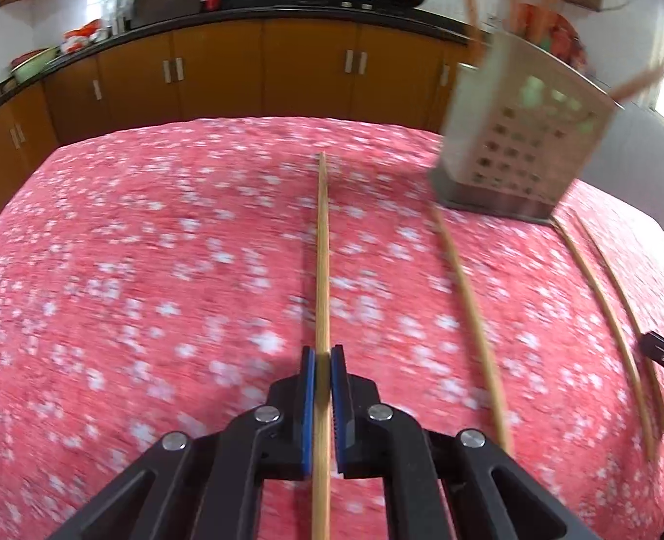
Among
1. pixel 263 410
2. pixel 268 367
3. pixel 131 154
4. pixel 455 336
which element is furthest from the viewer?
pixel 131 154

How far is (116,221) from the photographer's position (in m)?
0.172

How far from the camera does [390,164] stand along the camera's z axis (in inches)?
9.78

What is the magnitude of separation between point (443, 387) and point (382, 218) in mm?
117

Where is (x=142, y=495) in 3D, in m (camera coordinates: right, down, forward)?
(-0.044, 0.052, 0.044)

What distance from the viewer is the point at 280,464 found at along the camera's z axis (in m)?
0.062

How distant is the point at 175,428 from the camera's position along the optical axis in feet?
0.326

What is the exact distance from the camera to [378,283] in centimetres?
16.2

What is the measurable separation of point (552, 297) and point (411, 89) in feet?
4.216

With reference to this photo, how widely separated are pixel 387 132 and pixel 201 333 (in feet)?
0.886

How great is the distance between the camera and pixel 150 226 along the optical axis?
17.2 cm

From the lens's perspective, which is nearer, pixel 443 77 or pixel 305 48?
pixel 305 48

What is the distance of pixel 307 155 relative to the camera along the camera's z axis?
24.3 cm

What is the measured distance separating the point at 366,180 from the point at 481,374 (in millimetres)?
162

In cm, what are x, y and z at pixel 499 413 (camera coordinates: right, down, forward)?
(8.0, 6.6, 11.3)

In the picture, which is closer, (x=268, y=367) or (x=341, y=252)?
(x=268, y=367)

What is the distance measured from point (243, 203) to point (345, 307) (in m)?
0.103

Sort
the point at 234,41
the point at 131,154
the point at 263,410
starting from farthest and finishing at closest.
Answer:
the point at 234,41, the point at 131,154, the point at 263,410

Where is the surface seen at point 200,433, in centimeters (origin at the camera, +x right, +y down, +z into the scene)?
(-5.3, 6.6, 10.0)

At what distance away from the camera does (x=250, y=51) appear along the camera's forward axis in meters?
0.931

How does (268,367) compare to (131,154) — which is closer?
(268,367)

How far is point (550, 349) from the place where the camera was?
143mm

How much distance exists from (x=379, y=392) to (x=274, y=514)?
0.069 metres
